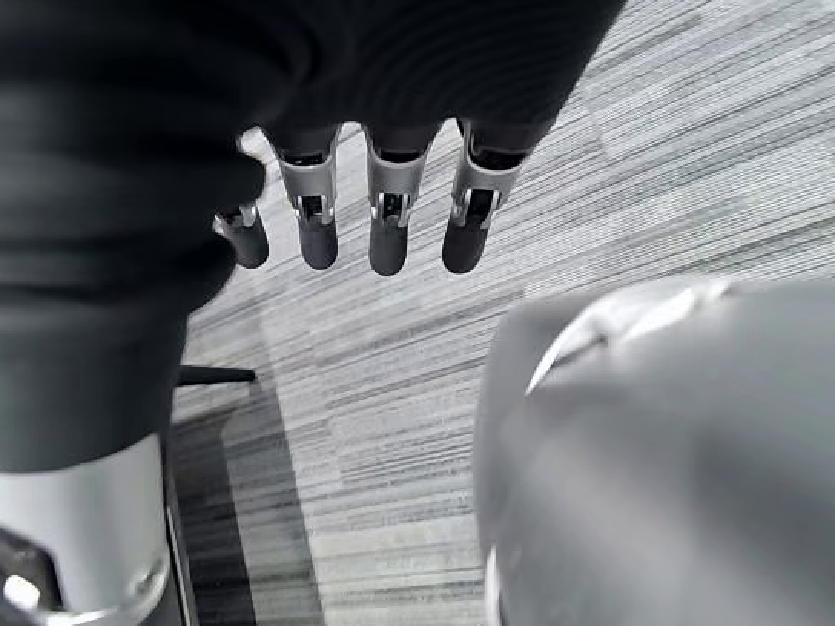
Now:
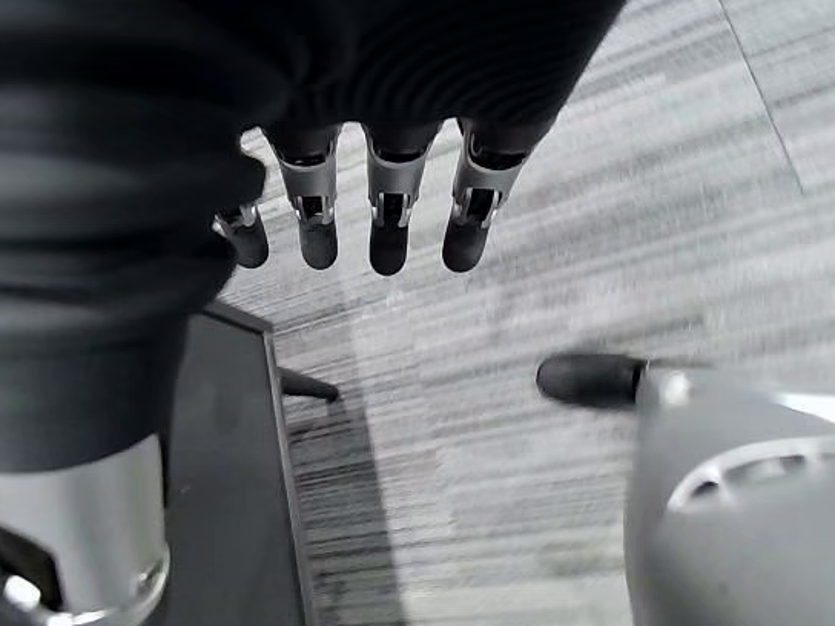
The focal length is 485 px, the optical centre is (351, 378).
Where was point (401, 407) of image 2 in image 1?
[302, 384]
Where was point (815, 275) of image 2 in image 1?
[616, 245]
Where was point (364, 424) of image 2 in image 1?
[276, 401]
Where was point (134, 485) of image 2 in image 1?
on the gripper
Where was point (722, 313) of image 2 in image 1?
[539, 286]
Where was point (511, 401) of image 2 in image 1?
[382, 374]
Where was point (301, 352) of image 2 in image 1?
[225, 343]
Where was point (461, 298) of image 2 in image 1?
[341, 286]
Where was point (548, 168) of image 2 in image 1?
hidden
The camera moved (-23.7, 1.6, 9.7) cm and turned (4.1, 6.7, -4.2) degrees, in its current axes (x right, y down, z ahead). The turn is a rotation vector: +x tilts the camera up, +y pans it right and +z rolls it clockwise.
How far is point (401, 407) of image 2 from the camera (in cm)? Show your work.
In image 1: (302, 384)
Lens distortion: small
With the camera's turn undone = (302, 384) rotated by (-4.1, -6.7, 4.2) degrees = (242, 413)
Disparity in x = 242 - 401 = -159 px
Pixels from centre = 242 - 351 = -109 px
Depth = (focal length * move right - pixels from centre * move ahead) / disparity = (485 * (-23.7) - (-109) * 9.7) / (-159) = (-11494.5 - (-1057.3)) / (-159) = -10437.2 / (-159) = 65.6 cm
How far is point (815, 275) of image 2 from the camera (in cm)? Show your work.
In image 1: (616, 245)
Lens distortion: small
With the camera's turn undone = (616, 245) rotated by (-4.1, -6.7, 4.2) degrees = (550, 304)
Disparity in x = 550 - 815 = -265 px
Pixels from centre = 550 - 351 = 199 px
Depth = (focal length * move right - pixels from centre * move ahead) / disparity = (485 * (-23.7) - 199 * 9.7) / (-265) = (-11494.5 - 1930.3) / (-265) = -13424.8 / (-265) = 50.7 cm
